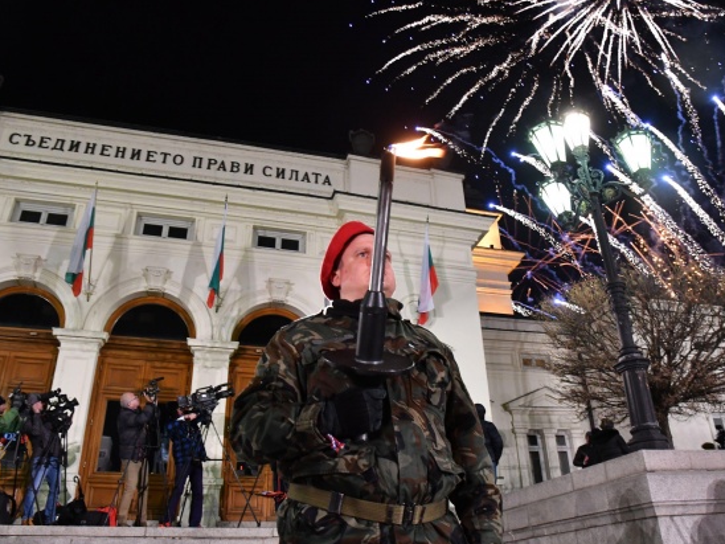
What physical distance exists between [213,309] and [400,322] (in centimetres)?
1251

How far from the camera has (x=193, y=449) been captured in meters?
9.08

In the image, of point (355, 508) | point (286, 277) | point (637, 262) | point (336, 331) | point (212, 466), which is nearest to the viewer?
point (355, 508)

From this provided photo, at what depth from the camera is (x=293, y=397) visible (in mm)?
2175

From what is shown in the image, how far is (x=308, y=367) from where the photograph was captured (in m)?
2.28

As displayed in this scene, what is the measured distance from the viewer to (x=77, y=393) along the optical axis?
1271cm

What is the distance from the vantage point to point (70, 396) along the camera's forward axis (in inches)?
495

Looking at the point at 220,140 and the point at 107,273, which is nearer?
the point at 107,273

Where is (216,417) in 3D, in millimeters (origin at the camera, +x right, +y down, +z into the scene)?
(-3364, 3353, 13271)

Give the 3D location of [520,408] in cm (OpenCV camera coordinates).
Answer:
(527, 454, 1894)

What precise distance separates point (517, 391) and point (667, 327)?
5290 millimetres

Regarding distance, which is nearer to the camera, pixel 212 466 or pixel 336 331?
pixel 336 331

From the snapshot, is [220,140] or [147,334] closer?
[147,334]

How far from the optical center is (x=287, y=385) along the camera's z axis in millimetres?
2201

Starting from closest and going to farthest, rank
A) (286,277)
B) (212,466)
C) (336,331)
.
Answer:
1. (336,331)
2. (212,466)
3. (286,277)

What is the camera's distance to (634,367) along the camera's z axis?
6945mm

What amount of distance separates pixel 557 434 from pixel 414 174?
9926mm

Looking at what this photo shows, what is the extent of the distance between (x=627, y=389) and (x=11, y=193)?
14.7m

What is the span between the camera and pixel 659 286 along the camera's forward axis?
2008 cm

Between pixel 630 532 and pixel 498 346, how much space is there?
14.5m

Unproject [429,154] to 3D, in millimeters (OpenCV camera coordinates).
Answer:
(245, -432, 2100)

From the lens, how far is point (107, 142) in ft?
53.3

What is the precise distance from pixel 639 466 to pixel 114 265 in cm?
1269
